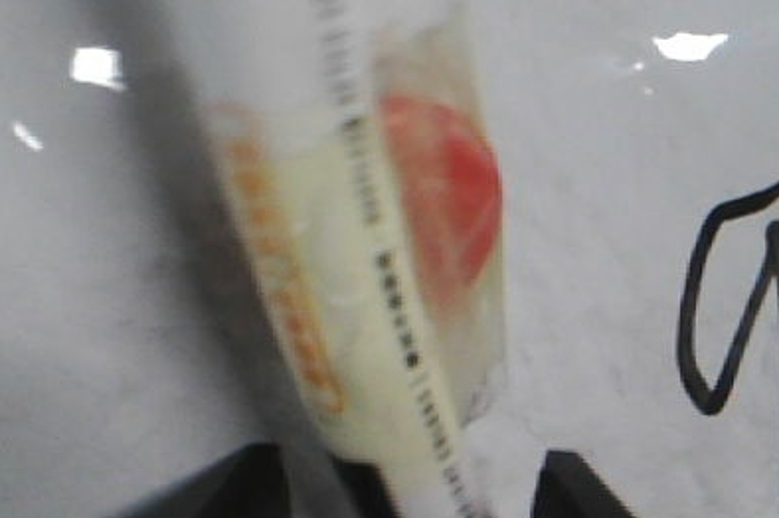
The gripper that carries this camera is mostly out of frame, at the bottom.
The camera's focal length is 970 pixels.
in-plane offset from the gripper axis to the marker at <356, 277> - Left by 0.01 m, then up by 0.03 m
